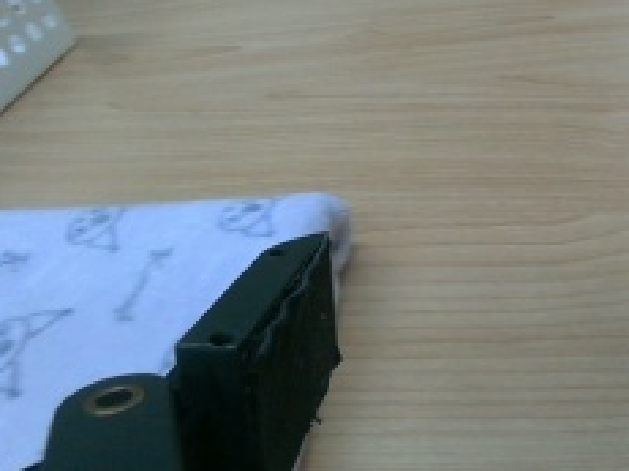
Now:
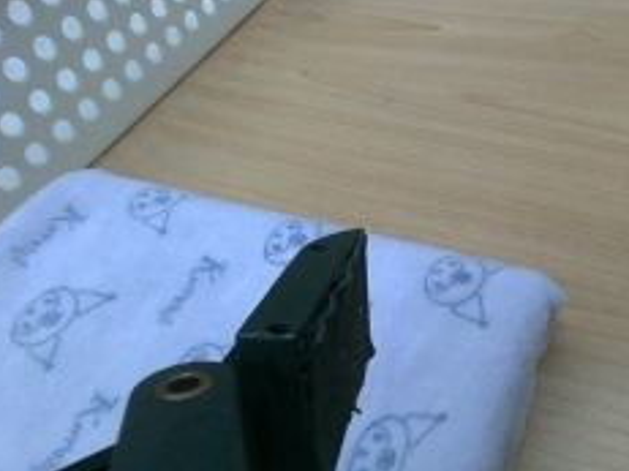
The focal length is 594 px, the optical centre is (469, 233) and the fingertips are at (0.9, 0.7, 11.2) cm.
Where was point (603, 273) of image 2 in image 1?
[397, 201]
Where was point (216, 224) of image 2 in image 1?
[15, 225]
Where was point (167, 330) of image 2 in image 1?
out of view
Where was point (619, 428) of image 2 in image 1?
[417, 310]
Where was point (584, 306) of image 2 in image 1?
[383, 228]
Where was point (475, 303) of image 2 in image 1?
[263, 223]
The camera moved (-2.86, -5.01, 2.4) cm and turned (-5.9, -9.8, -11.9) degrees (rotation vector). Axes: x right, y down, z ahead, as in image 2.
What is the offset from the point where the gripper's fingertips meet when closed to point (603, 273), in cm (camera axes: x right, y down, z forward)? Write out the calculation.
Same point in image 1: (397, 201)
Lens distortion: small
With the camera's turn undone = (397, 201) rotated by (5.9, 9.8, 11.9) degrees = (513, 136)
Disparity in y = 136 − 273 = -137 px
Pixels from centre = 136 − 233 = -97 px
Depth = (focal length × move down − pixels from centre × move ahead) ÷ disparity = (594 × (-5.01) − (-97) × 2.4) ÷ (-137) = (-2975.94 − (-232.8)) ÷ (-137) = -2743.14 ÷ (-137) = 20.0 cm
Right of the camera = (x − centre x) × depth ÷ focal length = (603 − 469) × 20.0 ÷ 594 = 4.5 cm
Down from the camera = (y − centre y) × depth ÷ focal length = (273 − 233) × 20.0 ÷ 594 = 1.3 cm
Offset = (right, down, depth) − fingertips = (4.5, 1.3, 20.0) − (0.9, 0.7, 11.2) = (3.6, 0.6, 8.8) cm
Between the fingers? no
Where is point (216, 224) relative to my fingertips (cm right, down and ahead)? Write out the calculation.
Same point in image 1: (15, 225)
Lens distortion: small
With the camera's turn undone = (15, 225) rotated by (5.9, 9.8, 11.9) degrees = (169, 92)
Disparity in y = 92 − 224 = -132 px
Pixels from centre = 92 − 233 = -141 px
Depth = (focal length × move down − pixels from centre × move ahead) ÷ disparity = (594 × (-5.01) − (-141) × 2.4) ÷ (-132) = (-2975.94 − (-338.4)) ÷ (-132) = -2637.54 ÷ (-132) = 20.0 cm
Right of the camera = (x − centre x) × depth ÷ focal length = (216 − 469) × 20.0 ÷ 594 = -8.5 cm
Down from the camera = (y − centre y) × depth ÷ focal length = (224 − 233) × 20.0 ÷ 594 = -0.3 cm
Offset = (right, down, depth) − fingertips = (-8.5, -0.3, 20.0) − (0.9, 0.7, 11.2) = (-9.4, -1.0, 8.8) cm
Between the fingers? no
